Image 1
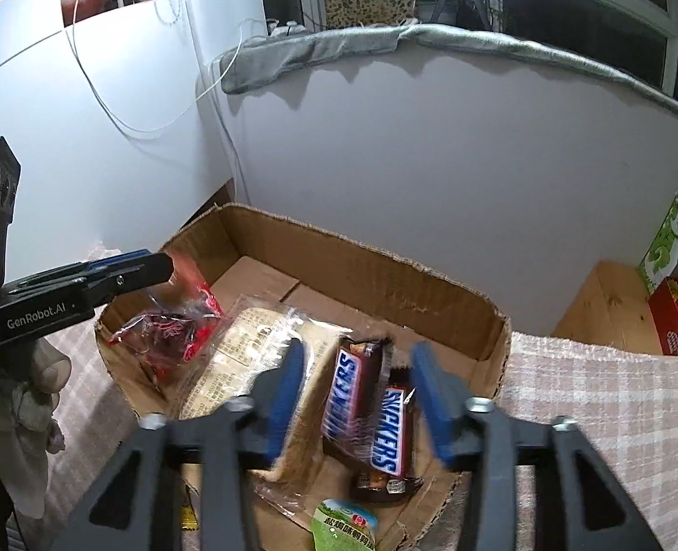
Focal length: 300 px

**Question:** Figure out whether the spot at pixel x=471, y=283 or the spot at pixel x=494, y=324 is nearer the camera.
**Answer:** The spot at pixel x=494, y=324

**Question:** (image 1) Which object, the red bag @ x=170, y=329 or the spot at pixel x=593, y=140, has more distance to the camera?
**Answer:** The spot at pixel x=593, y=140

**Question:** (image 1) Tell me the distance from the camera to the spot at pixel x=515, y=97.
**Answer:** Around 382 millimeters

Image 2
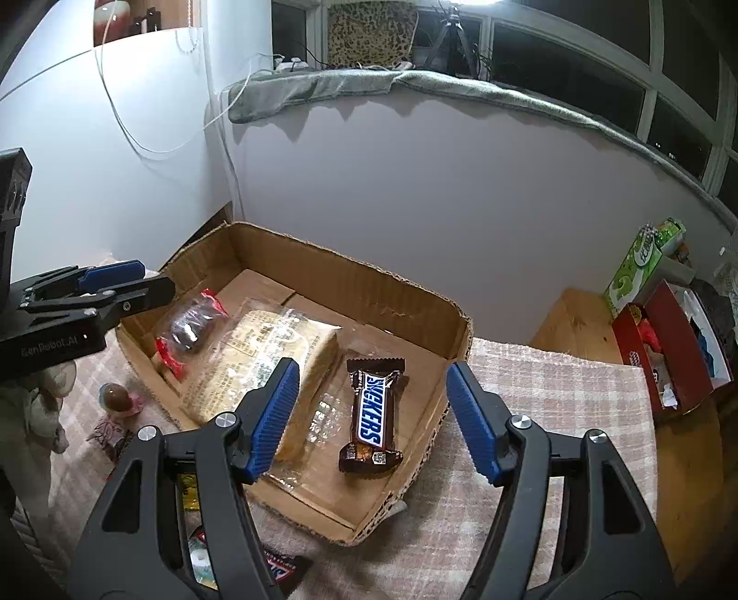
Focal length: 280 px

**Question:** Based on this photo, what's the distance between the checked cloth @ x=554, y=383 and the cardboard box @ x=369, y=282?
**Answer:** Around 191 millimeters

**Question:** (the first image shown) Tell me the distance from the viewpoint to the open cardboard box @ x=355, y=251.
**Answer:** Around 200 millimeters

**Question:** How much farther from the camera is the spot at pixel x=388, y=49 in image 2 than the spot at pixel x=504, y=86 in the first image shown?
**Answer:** 463 millimeters

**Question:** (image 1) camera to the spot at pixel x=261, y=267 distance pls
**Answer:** Around 279 millimeters

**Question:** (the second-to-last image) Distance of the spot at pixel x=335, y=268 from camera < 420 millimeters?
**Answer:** Yes

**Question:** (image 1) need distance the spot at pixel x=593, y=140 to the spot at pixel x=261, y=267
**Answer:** Around 599 millimeters

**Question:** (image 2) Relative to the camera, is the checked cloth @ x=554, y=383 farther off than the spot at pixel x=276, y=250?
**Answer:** No

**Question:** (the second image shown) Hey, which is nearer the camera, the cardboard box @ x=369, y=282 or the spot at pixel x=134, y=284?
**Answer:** The spot at pixel x=134, y=284

